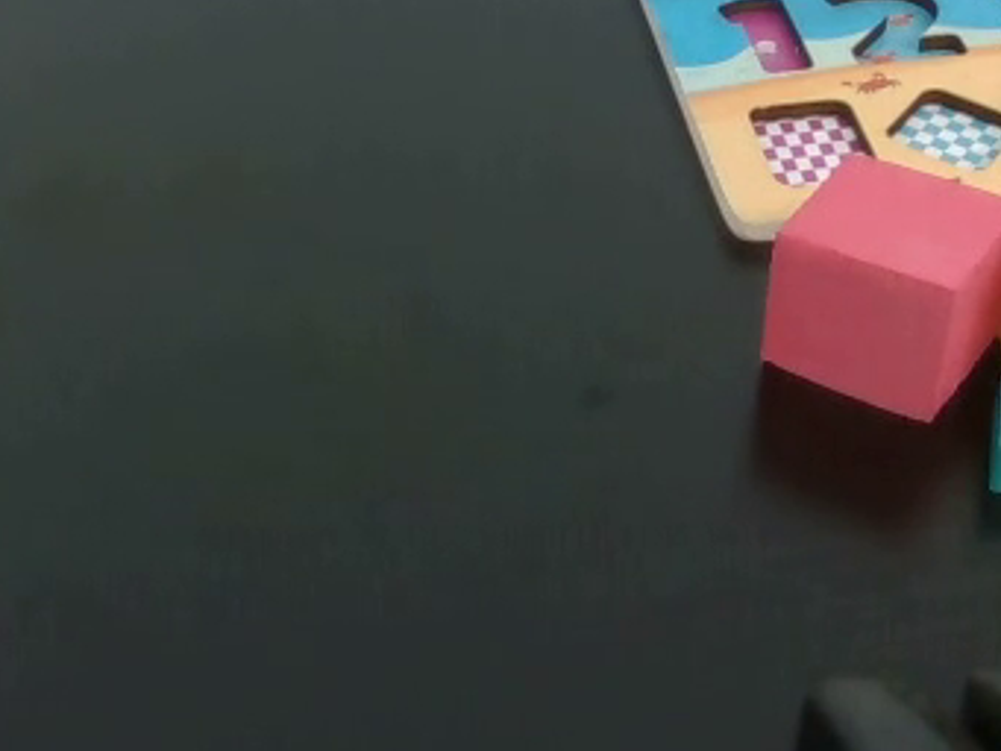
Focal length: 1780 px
Q: Range to the board? A rough figure will do.
A: 0.51 meters
Q: Could a parallel gripper set to 0.021 meters close around the pink-red cube? Reply YES or NO.
A: NO
Q: Camera distance of the pink-red cube? A rough figure will do.
A: 0.37 meters
